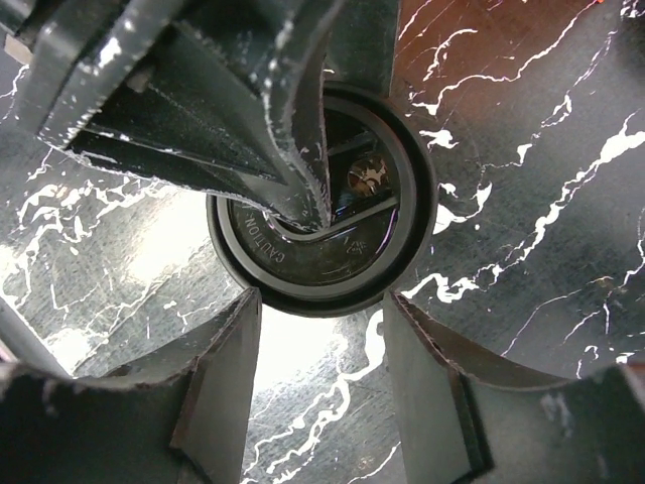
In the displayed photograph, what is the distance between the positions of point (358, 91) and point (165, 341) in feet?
0.679

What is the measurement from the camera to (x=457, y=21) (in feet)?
0.756

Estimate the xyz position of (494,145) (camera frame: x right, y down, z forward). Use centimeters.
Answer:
(9.9, -5.9, 23.1)

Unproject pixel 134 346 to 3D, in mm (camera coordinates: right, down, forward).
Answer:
(-130, 68, 266)

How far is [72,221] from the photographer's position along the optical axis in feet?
0.877

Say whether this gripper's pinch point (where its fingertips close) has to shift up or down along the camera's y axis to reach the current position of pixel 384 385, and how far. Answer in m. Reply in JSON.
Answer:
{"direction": "down", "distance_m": 0.068}

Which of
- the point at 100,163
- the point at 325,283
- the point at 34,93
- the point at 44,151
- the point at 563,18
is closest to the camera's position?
the point at 34,93

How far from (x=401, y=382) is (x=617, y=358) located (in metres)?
0.191

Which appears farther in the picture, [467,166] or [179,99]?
[467,166]

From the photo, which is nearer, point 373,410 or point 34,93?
point 34,93

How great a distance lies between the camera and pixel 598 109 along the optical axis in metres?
0.223

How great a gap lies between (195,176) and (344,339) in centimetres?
16.5

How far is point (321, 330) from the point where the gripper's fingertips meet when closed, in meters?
0.106

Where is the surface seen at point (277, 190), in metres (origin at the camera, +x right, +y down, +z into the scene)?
(-0.014, -0.016, 0.113)

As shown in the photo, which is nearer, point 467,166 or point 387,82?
point 387,82

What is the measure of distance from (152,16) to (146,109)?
1.69 inches

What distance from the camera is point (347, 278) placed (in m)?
0.141

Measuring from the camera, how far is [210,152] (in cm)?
9.4

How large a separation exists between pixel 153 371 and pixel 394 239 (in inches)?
3.50

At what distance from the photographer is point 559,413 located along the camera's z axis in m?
0.042

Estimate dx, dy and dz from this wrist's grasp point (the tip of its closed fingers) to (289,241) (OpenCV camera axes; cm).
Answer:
(-1.1, -2.1, -0.8)

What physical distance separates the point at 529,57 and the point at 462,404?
0.765 feet

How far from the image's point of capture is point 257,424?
10.16 inches

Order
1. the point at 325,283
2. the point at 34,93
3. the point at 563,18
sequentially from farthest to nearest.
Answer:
the point at 563,18
the point at 325,283
the point at 34,93

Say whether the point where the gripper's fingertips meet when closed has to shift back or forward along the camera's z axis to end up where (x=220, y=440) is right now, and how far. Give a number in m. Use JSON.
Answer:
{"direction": "back", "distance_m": 0.061}

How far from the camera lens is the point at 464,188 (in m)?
0.234

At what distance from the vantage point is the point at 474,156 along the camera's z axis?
233mm
